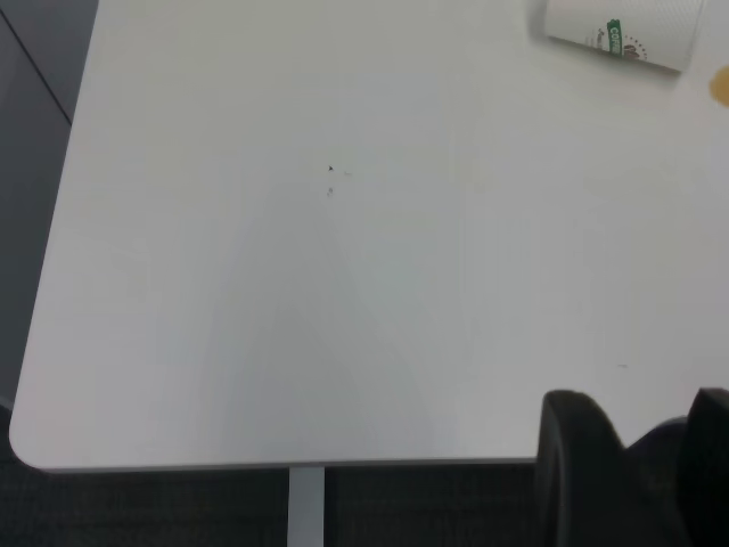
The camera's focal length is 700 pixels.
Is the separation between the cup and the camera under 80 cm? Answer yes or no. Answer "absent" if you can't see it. Yes.
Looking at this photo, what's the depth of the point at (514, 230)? About 54.2 cm.
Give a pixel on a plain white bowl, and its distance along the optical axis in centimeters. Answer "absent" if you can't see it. absent
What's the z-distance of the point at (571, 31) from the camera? About 60.8 cm.
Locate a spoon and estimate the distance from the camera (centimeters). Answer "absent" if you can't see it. absent
